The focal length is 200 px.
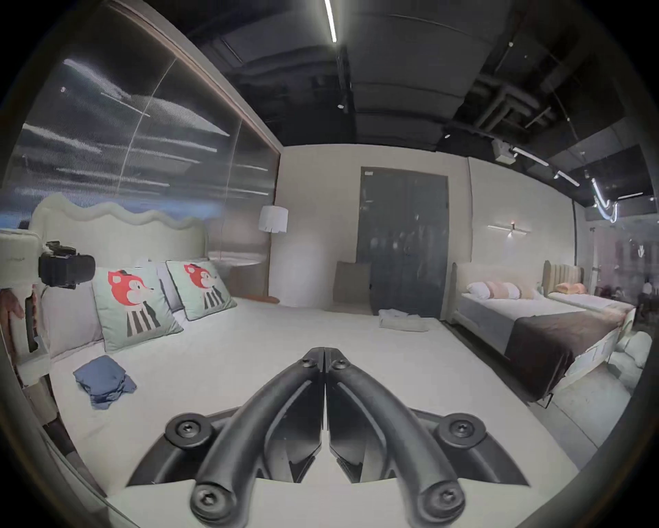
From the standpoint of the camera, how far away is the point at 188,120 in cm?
109.9

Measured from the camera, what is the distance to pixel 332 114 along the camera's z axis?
2823 millimetres

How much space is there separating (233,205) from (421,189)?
2.70 m

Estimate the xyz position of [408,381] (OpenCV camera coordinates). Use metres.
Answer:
(0.273, 0.401, 0.562)

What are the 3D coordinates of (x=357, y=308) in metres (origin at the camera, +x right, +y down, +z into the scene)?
(0.269, 0.417, 1.854)

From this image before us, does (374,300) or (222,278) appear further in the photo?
(374,300)

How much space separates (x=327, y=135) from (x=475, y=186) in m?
2.67

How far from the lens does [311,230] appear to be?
295.6 cm

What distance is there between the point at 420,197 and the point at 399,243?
810 millimetres

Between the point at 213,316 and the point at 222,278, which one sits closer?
the point at 213,316

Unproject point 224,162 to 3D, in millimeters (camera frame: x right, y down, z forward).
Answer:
(-1143, -1123, 1743)

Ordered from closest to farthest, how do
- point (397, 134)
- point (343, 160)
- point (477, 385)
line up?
point (477, 385)
point (397, 134)
point (343, 160)

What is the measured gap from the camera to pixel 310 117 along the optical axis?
2898 mm

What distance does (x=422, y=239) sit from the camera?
2755 millimetres

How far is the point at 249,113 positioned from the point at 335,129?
5.083 ft

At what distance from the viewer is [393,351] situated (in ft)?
2.61

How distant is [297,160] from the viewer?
9.753 feet

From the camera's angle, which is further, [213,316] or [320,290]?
[320,290]

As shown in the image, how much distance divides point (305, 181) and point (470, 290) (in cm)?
302.3

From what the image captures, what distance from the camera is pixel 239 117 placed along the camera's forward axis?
1.78m

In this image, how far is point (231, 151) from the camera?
181.7cm

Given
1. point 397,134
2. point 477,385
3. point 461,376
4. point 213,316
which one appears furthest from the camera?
point 397,134

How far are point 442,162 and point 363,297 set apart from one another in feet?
8.65
